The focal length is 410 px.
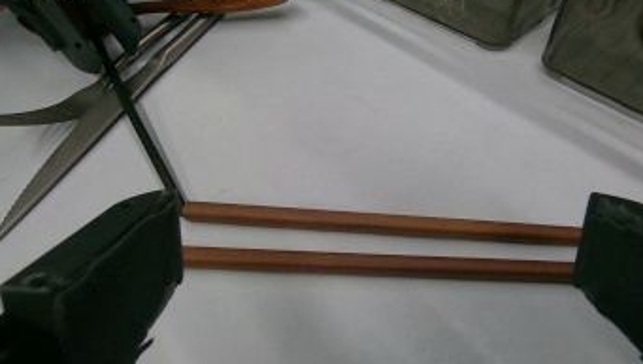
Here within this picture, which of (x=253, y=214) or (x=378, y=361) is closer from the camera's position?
(x=378, y=361)

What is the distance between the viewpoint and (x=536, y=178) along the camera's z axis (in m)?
0.160

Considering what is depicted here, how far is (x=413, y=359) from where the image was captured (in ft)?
0.415

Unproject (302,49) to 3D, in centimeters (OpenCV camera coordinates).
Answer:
(-1.1, -7.6, 23.4)

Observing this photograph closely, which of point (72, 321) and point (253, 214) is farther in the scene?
point (253, 214)

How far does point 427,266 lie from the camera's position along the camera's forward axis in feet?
0.466

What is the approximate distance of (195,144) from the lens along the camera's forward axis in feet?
0.652

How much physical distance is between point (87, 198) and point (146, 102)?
0.209ft

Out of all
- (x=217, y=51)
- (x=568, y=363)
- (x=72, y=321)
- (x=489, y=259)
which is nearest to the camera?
(x=72, y=321)

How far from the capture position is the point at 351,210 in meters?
0.164

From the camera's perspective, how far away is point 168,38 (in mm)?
258

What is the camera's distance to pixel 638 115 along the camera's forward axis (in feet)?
0.561

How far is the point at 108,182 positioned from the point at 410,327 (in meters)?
0.147

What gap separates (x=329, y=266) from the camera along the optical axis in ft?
0.486

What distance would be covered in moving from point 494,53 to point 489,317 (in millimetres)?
141

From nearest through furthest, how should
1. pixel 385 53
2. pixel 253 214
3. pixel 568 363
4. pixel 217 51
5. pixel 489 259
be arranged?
1. pixel 568 363
2. pixel 489 259
3. pixel 253 214
4. pixel 385 53
5. pixel 217 51

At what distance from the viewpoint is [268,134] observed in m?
0.196

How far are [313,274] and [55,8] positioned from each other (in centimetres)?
18.9

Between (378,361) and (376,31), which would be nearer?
(378,361)

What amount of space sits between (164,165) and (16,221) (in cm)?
6.6

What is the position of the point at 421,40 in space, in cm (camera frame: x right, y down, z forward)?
(5.6, -7.9, 22.5)

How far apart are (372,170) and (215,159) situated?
0.072m

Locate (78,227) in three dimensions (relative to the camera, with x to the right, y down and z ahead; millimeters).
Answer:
(-102, 19, 176)
